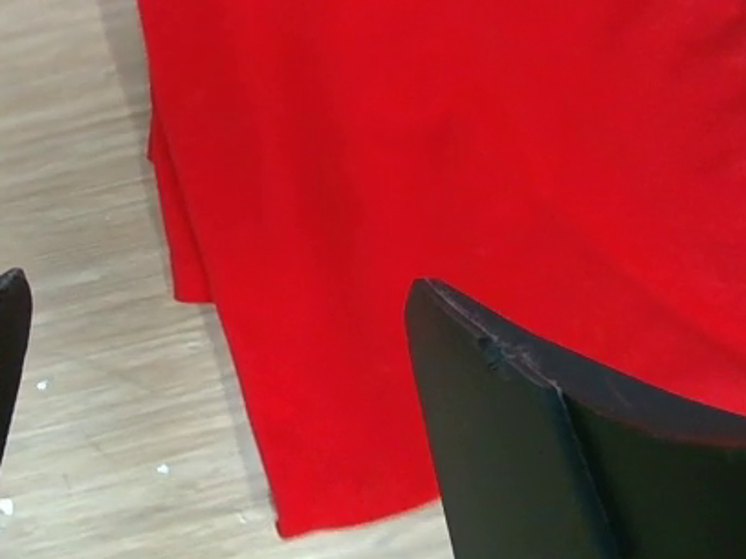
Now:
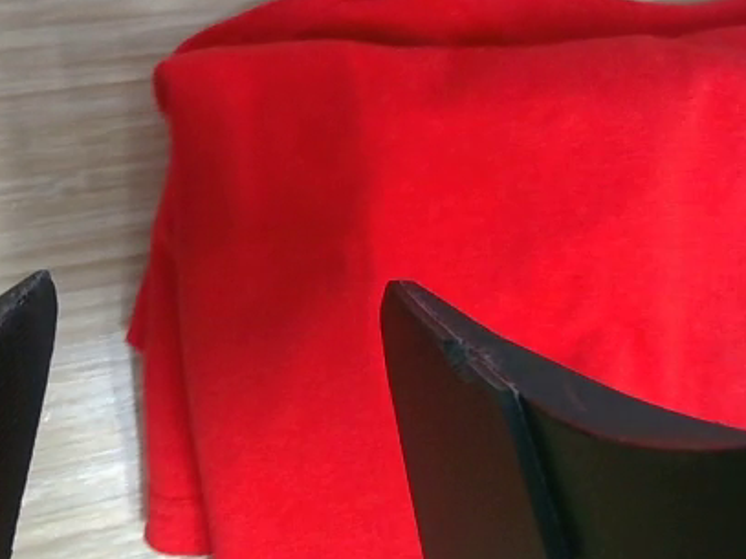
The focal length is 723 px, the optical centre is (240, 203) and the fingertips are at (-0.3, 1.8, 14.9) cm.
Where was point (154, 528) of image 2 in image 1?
[179, 289]
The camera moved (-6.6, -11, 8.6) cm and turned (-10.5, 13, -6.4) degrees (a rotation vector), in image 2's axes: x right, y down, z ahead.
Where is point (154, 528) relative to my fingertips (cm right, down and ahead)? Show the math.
In image 1: (179, 289)
Lens distortion: small
With the camera's turn undone = (179, 289) rotated by (10.5, -13, 6.4) degrees = (6, 139)
Parallax in y = 139 - 528 = -389 px
Pixels from centre = 139 - 203 = -64 px
Depth = (focal length * move down - pixels from centre * move ahead) / parallax = (723 * (-11) - (-64) * 8.6) / (-389) = (-7953 - (-550.4)) / (-389) = -7402.6 / (-389) = 19.0 cm
Right of the camera = (x - centre x) * depth / focal length = (154 - 240) * 19.0 / 723 = -2.3 cm
Down from the camera = (y - centre y) * depth / focal length = (528 - 203) * 19.0 / 723 = 8.5 cm
From the fingertips = (right, down, depth) - fingertips = (-2.3, 8.5, 19.0) - (-0.3, 1.8, 14.9) = (-2.0, 6.7, 4.1) cm
Between the fingers? no
